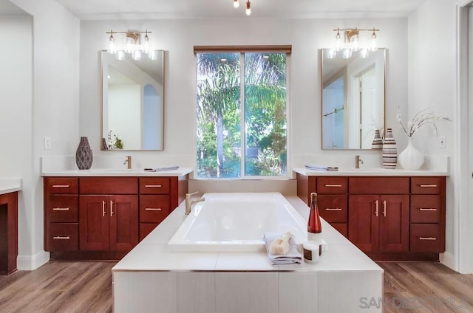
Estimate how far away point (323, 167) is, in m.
2.71
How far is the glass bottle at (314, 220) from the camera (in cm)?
135.4
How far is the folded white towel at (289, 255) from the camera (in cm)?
121.5
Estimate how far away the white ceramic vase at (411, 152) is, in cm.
271.9
